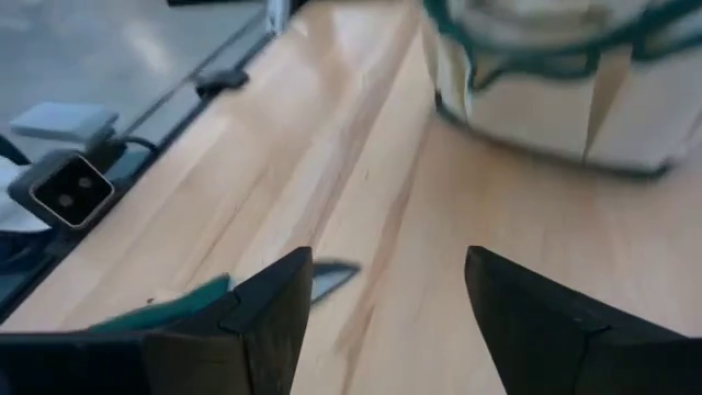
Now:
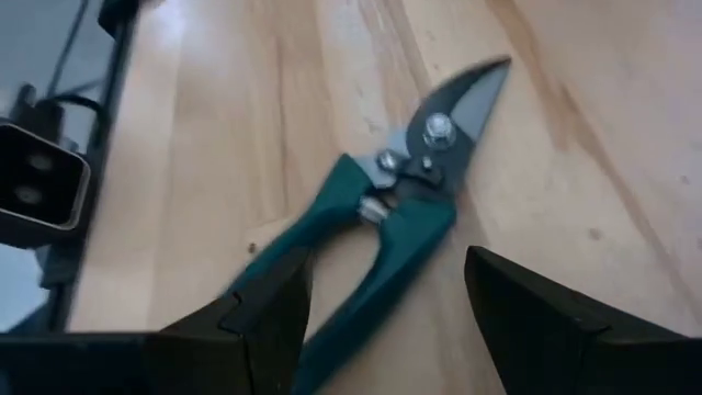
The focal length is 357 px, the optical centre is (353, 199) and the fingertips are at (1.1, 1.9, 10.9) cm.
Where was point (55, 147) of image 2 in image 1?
[99, 175]
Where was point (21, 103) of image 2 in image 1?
[102, 140]
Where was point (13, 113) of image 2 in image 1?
[91, 147]
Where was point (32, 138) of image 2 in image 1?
[88, 168]
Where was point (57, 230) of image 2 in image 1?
[70, 227]
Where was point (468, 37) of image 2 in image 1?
[356, 237]
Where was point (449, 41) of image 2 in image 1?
[346, 232]
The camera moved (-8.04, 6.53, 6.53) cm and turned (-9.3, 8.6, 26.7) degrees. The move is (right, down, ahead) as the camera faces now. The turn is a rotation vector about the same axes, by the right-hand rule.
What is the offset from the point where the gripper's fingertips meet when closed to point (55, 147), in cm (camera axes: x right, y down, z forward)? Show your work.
In image 1: (99, 175)
Lens distortion: small
Corrected for the turn = (99, 175) rotated by (9.3, -8.6, -26.7) degrees = (16, 257)
Shift in y = 257 - 147 = 110 px
Pixels from centre = 257 - 199 = 58 px
Depth = (focal length * move down - pixels from centre * move ahead) / shift = (357 * 6.53 - 58 * 6.53) / 110 = (2331.21 - 378.74) / 110 = 1952.47 / 110 = 17.7 cm
Right of the camera ~ -15.0 cm
Down from the camera ~ -2.6 cm
From the fingertips = (right, down, depth) - fingertips = (-15.0, -2.6, 17.7) - (1.1, 1.9, 10.9) = (-16.1, -4.5, 6.8) cm
Would the fingertips close on that exact spot? no
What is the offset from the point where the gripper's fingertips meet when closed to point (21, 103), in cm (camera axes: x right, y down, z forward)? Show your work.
In image 1: (102, 140)
Lens distortion: small
Corrected for the turn = (102, 140) rotated by (9.3, -8.6, -26.7) degrees = (-5, 222)
Shift in y = 222 - 103 = 119 px
Pixels from centre = 222 - 199 = 23 px
Depth = (focal length * move down - pixels from centre * move ahead) / shift = (357 * 6.53 - 23 * 6.53) / 119 = (2331.21 - 150.19) / 119 = 2181.02 / 119 = 18.3 cm
Right of the camera ~ -17.2 cm
Down from the camera ~ -5.0 cm
From the fingertips = (right, down, depth) - fingertips = (-17.2, -5.0, 18.3) - (1.1, 1.9, 10.9) = (-18.3, -6.9, 7.4) cm
Would the fingertips close on that exact spot? no
